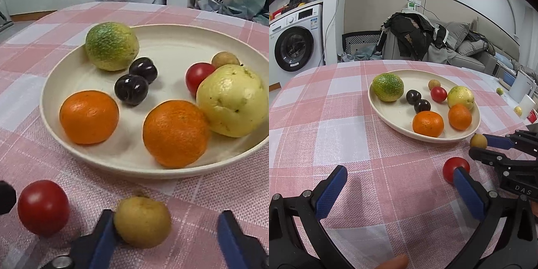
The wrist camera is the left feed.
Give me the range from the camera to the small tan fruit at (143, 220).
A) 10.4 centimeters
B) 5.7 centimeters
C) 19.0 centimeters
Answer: A
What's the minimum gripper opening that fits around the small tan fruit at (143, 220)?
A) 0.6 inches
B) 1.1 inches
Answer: B
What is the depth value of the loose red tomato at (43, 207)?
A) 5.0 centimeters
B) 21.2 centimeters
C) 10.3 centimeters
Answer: C
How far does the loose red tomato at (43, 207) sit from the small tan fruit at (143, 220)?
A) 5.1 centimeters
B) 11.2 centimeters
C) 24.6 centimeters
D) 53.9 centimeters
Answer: A
